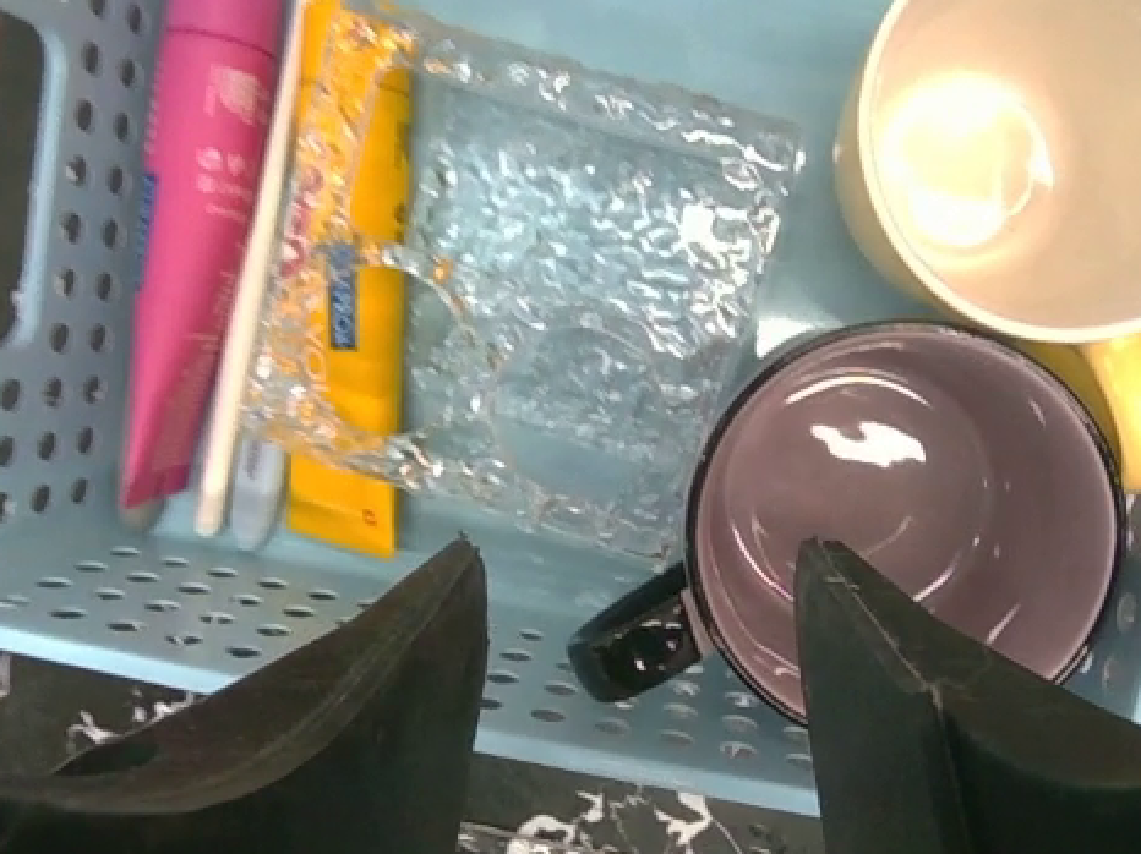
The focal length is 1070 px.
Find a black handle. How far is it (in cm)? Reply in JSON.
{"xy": [635, 644], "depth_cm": 23.6}
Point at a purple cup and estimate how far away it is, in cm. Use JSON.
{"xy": [902, 446], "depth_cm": 22.1}
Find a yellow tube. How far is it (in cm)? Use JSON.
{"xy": [339, 502], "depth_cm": 30.2}
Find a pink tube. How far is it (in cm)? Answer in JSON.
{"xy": [216, 55], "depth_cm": 28.0}
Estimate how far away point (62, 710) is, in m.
0.333
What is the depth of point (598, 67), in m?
0.297
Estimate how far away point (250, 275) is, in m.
0.297
